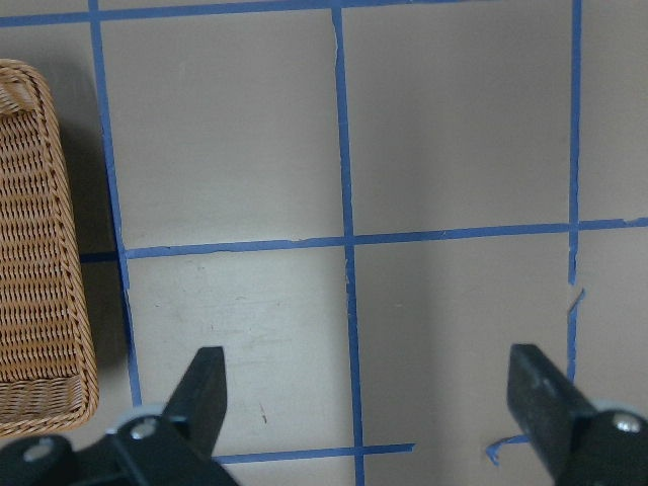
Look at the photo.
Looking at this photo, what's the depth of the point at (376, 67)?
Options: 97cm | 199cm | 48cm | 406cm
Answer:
48cm
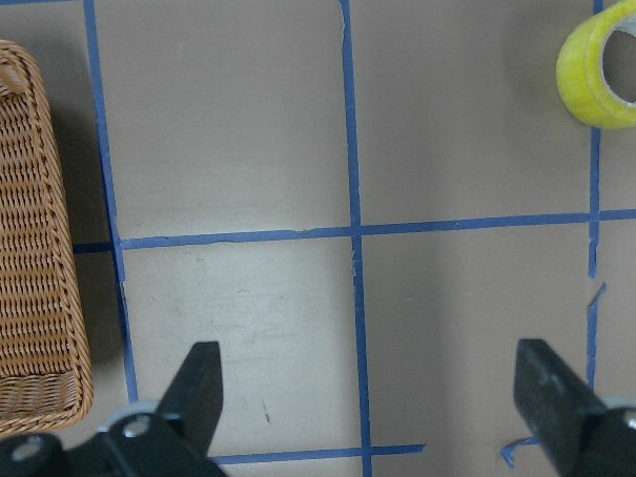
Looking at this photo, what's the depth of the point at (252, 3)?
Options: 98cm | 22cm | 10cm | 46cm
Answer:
46cm
